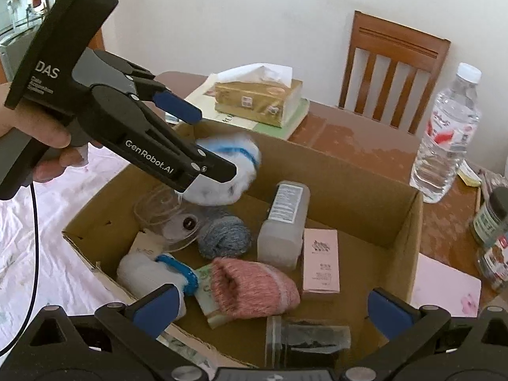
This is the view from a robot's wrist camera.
The longest measurement of the pink knitted sock is around 8 cm.
In the comparison between the black-lidded jar at (503,201) and the box at (270,103), the closer to the camera is the black-lidded jar.
